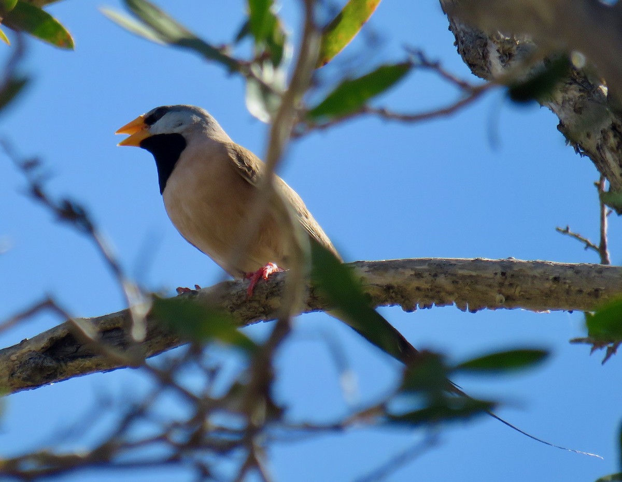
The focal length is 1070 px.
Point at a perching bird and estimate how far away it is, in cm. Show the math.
Position in the image: (228, 198)
Opposite edges: (135, 120), (564, 448)
Size in the image = sqrt((564 - 135)^2 + (448 - 120)^2) = 540 px
True size: about 15.3 cm
Depth = focal length * true size / size in the image = 1070 * 15.3 / 540 = 30.3 cm
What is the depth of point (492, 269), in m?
0.245
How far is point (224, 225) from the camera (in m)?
0.296
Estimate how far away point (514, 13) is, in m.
0.151
